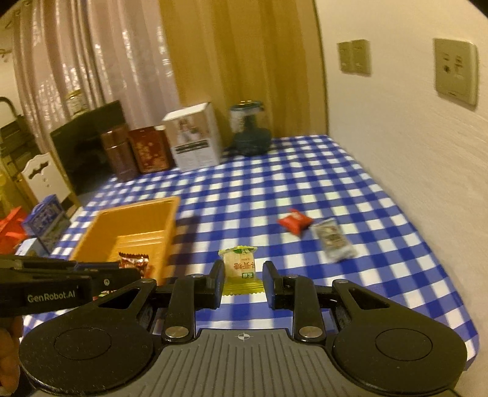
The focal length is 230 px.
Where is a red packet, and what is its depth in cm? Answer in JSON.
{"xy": [294, 220], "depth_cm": 39.0}
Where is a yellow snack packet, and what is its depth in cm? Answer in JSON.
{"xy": [239, 269], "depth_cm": 14.5}
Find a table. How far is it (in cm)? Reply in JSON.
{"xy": [335, 171], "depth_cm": 55.0}
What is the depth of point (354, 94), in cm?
49.5
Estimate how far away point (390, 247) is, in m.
0.322
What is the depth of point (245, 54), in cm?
61.2
